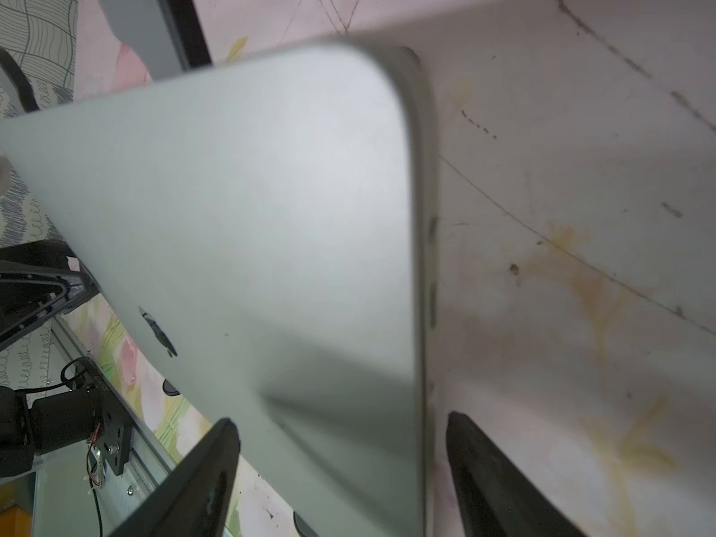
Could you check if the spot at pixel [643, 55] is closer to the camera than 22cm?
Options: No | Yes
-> Yes
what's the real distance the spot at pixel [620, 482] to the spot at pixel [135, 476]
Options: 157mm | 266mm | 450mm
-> 450mm
